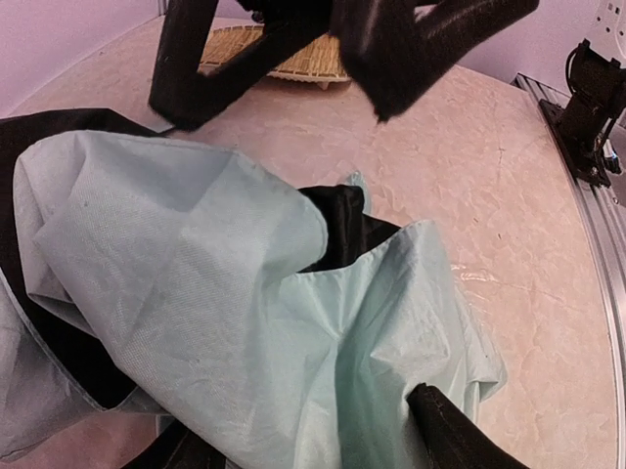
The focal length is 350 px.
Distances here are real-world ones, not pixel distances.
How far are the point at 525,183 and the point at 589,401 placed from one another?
0.223 metres

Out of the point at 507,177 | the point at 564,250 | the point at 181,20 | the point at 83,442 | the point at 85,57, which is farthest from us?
the point at 85,57

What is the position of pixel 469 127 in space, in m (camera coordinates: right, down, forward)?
(0.181, -0.126, 0.363)

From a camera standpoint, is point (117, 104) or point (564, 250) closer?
point (564, 250)

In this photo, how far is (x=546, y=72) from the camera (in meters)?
0.516

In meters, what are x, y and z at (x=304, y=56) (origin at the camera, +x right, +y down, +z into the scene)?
(-0.012, -0.235, 0.413)

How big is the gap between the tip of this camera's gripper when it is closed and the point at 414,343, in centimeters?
3.6

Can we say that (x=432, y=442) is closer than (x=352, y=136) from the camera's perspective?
Yes

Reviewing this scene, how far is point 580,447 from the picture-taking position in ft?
0.491

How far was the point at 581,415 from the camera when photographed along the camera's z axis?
16.4 cm

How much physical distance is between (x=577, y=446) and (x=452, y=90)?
1.432 feet

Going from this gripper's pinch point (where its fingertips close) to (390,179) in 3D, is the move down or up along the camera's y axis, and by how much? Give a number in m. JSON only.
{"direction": "up", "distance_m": 0.098}

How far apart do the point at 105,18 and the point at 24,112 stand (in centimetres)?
26.9

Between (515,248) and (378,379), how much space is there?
216mm

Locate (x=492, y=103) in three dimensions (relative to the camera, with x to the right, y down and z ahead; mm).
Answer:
(252, -187, 420)

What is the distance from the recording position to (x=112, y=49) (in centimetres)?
43.4

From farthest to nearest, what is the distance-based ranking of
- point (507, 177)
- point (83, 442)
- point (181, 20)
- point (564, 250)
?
1. point (507, 177)
2. point (564, 250)
3. point (83, 442)
4. point (181, 20)

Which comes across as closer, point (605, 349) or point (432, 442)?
point (432, 442)

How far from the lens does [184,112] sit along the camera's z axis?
8.2 centimetres

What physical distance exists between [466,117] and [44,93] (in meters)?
0.560

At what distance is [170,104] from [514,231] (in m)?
0.282

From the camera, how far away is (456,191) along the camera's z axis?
28.6 centimetres

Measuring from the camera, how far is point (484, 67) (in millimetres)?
554

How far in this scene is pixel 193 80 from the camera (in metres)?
0.079

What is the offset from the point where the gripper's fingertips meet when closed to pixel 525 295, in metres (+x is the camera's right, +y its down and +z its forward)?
(0.158, -0.005, 0.130)

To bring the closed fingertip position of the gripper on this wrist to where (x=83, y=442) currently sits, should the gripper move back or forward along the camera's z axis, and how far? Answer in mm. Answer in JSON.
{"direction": "forward", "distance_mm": 41}

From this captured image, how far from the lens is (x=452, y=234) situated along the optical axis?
0.832 feet
